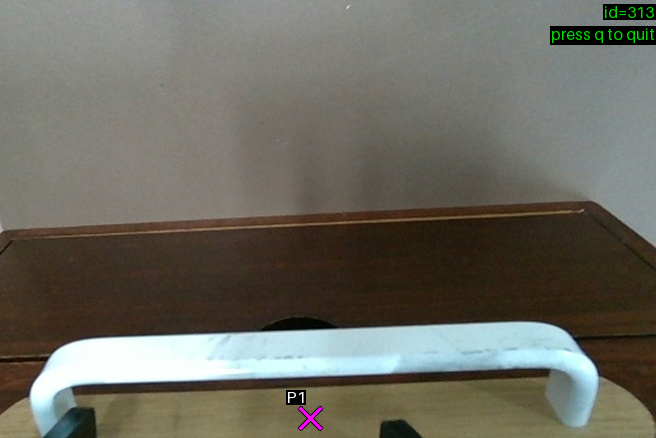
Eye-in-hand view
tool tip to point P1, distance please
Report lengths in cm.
About 2.4 cm.
